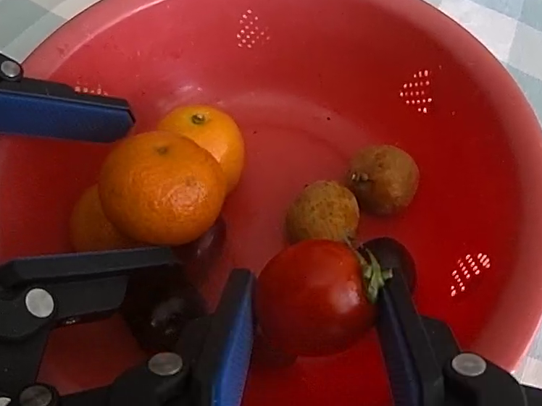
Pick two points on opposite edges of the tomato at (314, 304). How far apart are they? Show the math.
Real size ~ 3.1 cm
Edge pixels: (306, 240), (321, 355)
Size in the image = sqrt((321 - 306)**2 + (355 - 240)**2) = 116 px
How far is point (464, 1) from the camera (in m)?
0.278
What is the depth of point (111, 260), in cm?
10.6
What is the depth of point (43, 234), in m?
0.132
